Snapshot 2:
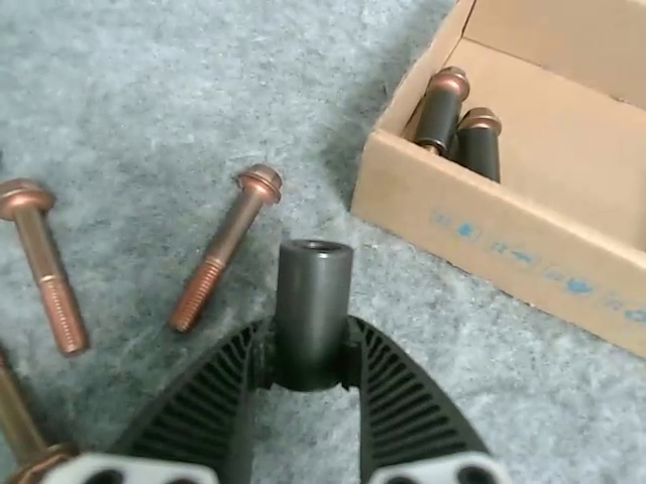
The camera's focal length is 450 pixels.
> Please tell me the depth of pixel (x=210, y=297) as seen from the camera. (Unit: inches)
around 6.8 in
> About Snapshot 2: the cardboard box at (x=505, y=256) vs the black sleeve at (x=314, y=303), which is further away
the cardboard box
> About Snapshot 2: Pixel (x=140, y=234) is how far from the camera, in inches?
around 7.2 in
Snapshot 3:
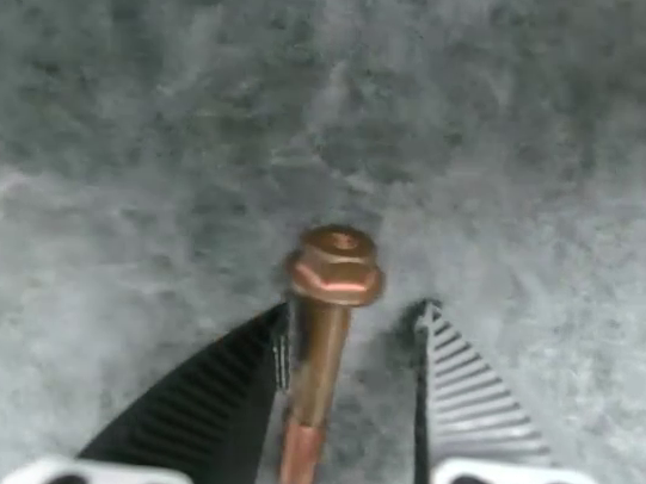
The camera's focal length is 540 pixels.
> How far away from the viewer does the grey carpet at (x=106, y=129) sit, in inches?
around 4.5 in
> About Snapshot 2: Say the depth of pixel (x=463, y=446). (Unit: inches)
around 3.2 in
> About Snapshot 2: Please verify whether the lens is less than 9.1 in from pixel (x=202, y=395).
yes
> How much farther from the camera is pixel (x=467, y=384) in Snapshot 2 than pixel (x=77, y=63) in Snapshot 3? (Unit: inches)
2.3 in
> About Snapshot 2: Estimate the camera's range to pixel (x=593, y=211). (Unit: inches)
around 8.4 in
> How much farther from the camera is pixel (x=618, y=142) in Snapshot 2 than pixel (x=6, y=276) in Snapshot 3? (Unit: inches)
4.2 in
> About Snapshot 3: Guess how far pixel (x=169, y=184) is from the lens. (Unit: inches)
around 4.6 in
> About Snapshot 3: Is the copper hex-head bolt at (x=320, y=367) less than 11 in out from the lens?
yes
